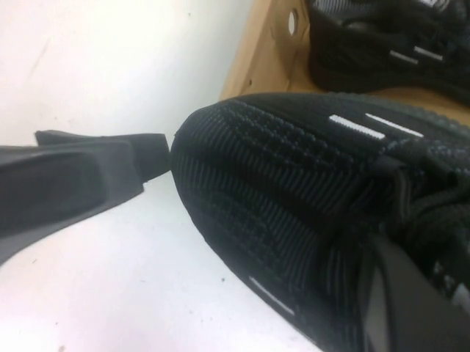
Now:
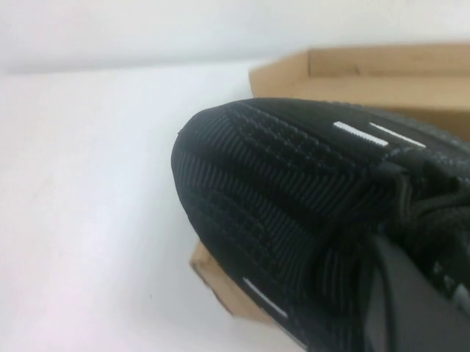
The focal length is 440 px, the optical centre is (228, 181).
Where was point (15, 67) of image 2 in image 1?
out of view
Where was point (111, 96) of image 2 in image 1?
out of view
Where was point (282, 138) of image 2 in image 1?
moved
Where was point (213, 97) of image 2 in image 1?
out of view
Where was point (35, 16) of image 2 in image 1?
out of view
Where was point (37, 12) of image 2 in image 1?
out of view
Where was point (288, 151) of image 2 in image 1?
moved
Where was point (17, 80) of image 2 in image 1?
out of view
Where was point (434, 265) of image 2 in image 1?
on the gripper
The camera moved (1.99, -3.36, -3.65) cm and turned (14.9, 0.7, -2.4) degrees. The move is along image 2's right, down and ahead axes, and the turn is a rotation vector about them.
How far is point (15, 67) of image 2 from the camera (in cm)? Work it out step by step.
Same point in image 1: out of view, so can't triangulate
Depth ≈ 97.3 cm
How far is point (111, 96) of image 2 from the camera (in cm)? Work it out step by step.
Same point in image 1: out of view, so can't triangulate
Depth ≈ 84.5 cm
